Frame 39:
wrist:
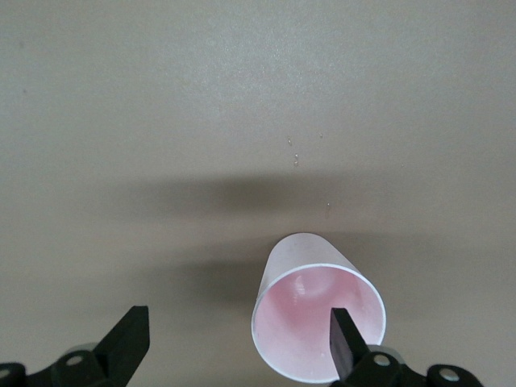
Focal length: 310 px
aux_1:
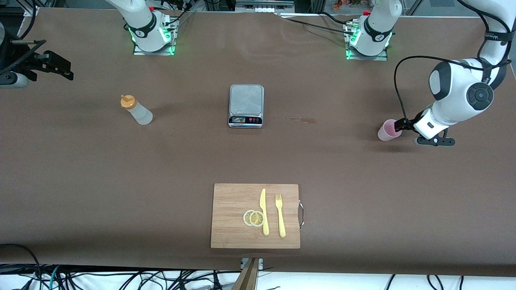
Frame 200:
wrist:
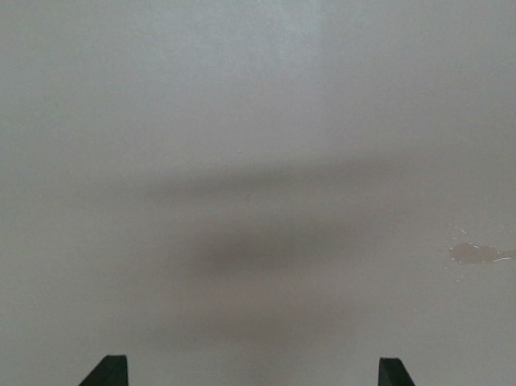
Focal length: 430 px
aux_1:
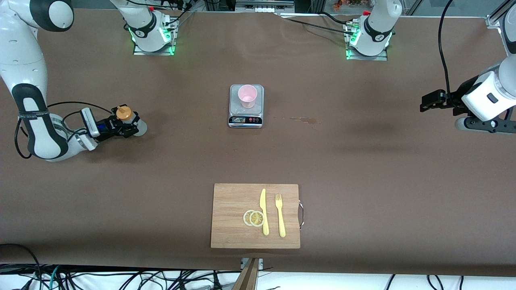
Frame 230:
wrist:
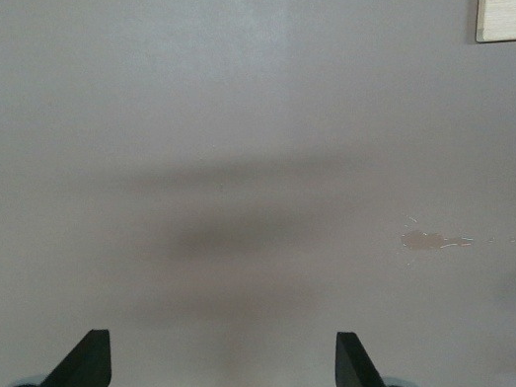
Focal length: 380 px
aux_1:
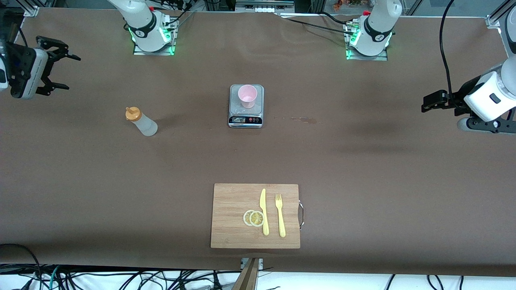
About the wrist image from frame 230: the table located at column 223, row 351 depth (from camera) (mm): 619
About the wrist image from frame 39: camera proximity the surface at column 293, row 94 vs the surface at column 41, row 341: surface at column 293, row 94
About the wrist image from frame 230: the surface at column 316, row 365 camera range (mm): 640
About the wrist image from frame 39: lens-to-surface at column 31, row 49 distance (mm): 214
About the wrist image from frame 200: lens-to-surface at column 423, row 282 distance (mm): 574
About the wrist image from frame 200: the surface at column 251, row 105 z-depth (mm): 515
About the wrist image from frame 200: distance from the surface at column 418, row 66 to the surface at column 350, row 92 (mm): 87
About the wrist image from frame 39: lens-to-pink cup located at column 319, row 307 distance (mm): 242
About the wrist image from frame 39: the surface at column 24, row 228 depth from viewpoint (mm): 245
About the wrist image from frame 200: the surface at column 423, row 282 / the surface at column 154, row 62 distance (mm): 451
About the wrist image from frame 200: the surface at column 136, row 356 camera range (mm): 605
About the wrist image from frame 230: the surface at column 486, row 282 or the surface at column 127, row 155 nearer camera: surface at column 127, row 155
